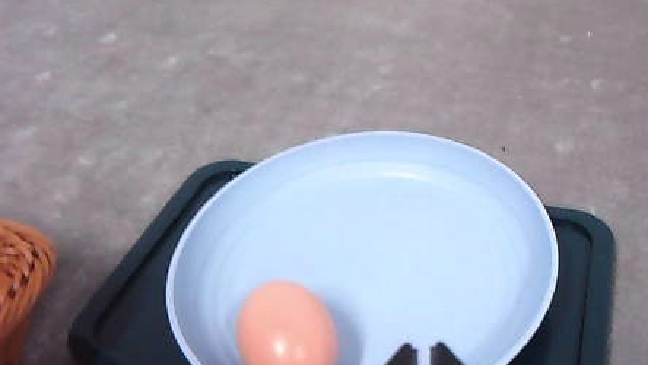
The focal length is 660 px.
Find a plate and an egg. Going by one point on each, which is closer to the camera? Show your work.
Plate: at (423, 241), depth ~ 37.5 cm
Egg: at (286, 336), depth ~ 28.9 cm
Depths: 28.9 < 37.5
Closer: egg
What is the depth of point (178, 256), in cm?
34.2
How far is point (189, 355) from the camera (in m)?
0.30
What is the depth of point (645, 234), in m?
0.39
